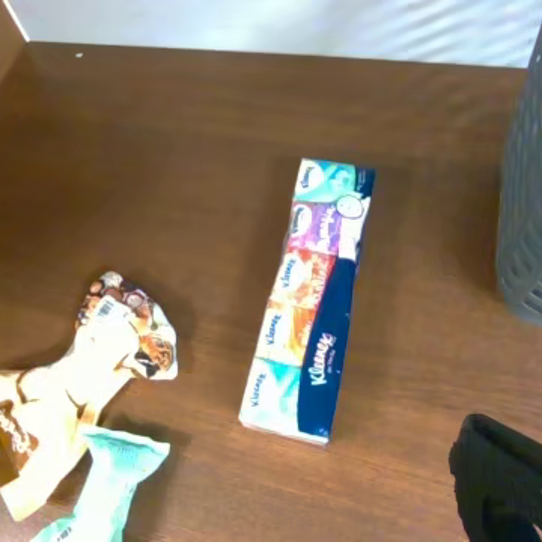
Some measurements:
[request] A crop window is centered on the long tissue pack. To re-center it on the teal packet at pixel <112, 481>, which way should it slide, right or left?
[reply] left
[request] If I put my fingers on the left side of the long tissue pack, from the camera's view, are they between the long tissue pack and the teal packet at pixel <112, 481>?
[reply] yes
